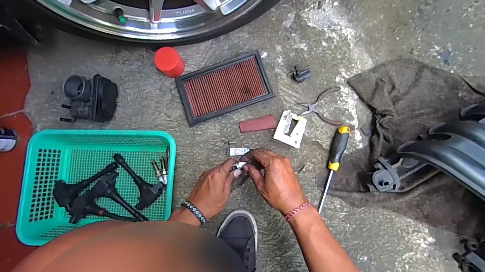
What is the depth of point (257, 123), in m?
0.627
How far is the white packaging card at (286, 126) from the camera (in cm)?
59.4
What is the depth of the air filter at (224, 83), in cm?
63.3
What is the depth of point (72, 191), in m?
0.603
